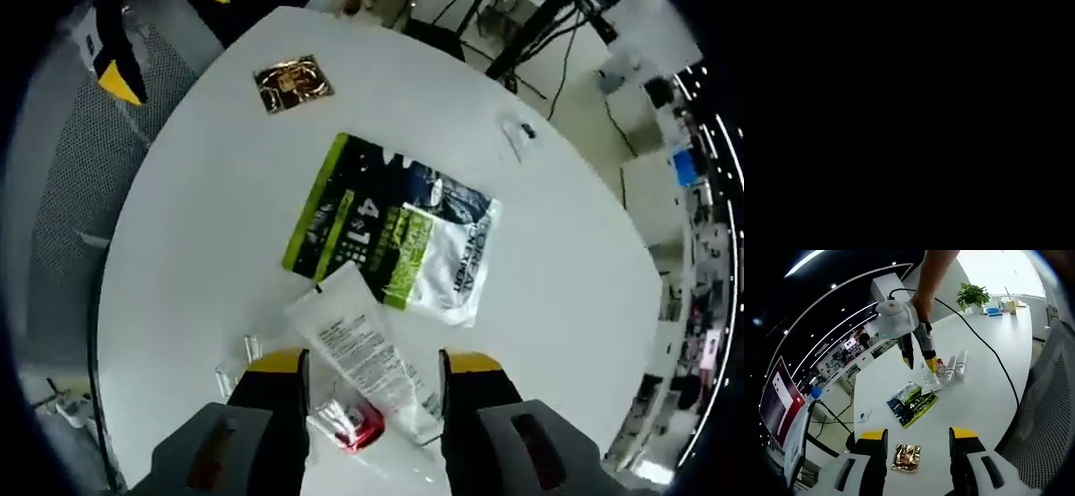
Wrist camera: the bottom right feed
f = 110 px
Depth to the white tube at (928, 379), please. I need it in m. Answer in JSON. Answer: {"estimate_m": 0.336}
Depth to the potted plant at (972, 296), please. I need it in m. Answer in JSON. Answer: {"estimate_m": 0.714}
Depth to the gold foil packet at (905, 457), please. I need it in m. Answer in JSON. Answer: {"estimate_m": 0.169}
